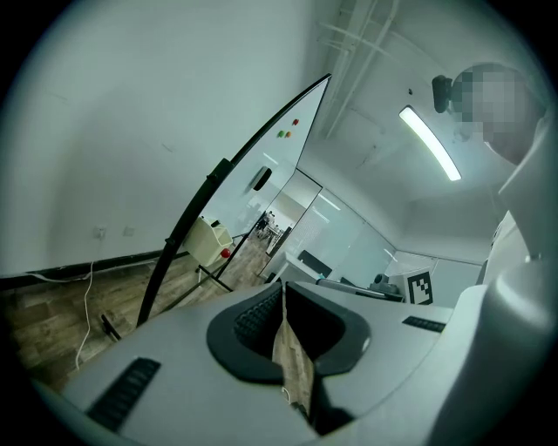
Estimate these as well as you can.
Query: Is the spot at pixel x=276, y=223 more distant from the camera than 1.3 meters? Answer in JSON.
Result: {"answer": true}
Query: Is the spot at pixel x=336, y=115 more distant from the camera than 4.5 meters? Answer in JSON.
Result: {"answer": false}
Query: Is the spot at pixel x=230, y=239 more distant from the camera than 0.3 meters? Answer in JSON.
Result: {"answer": true}
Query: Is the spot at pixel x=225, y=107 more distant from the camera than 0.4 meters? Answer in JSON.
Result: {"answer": true}
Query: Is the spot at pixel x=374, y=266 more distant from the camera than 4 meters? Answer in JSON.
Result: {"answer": false}
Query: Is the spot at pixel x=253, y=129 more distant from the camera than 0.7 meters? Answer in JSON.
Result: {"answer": true}
